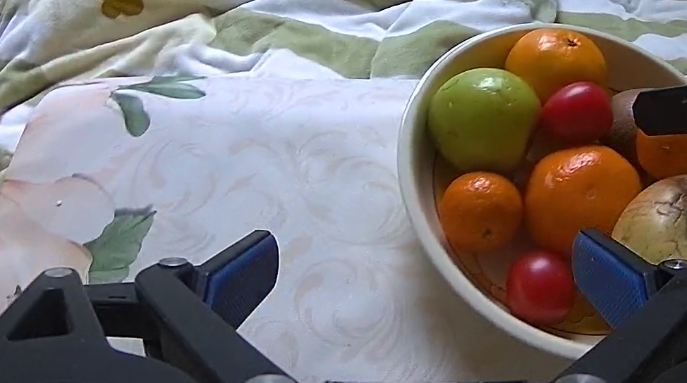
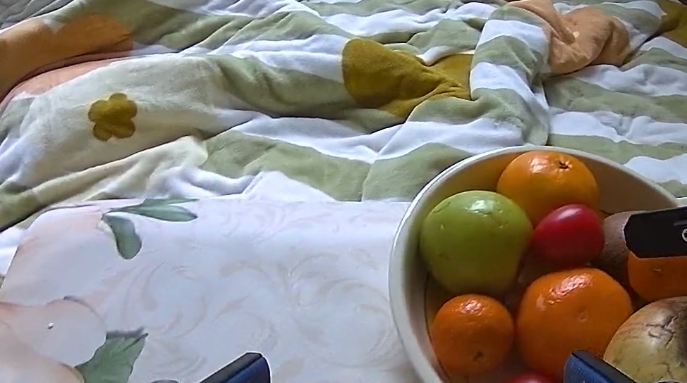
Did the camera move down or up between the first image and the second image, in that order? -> up
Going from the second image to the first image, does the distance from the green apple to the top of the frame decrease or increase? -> decrease
